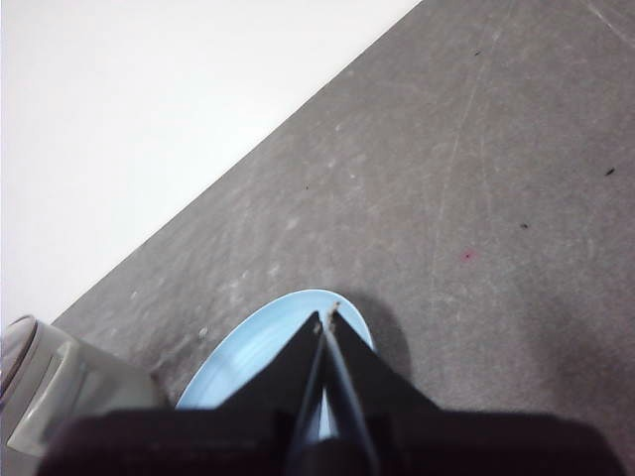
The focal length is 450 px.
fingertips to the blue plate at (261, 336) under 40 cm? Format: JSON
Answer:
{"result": true}
